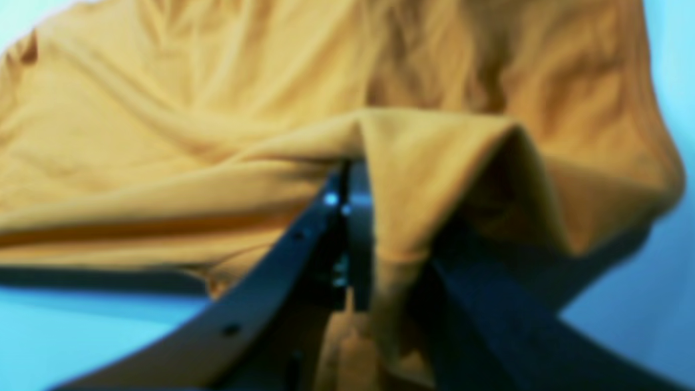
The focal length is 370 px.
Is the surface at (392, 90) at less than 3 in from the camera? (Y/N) N.
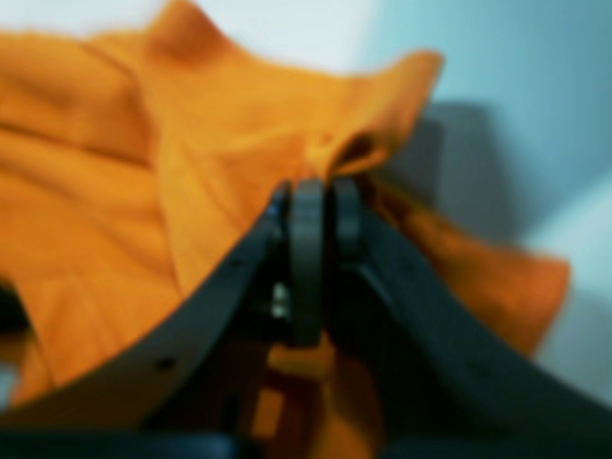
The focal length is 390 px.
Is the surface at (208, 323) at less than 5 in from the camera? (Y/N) Y.
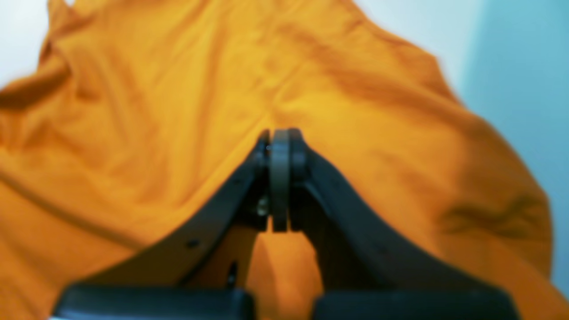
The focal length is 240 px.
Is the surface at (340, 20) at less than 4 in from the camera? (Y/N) N.
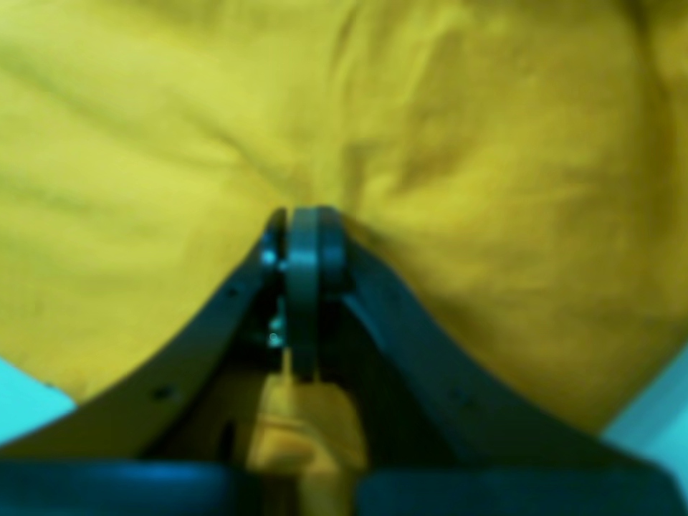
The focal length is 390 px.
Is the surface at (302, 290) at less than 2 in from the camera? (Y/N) N.
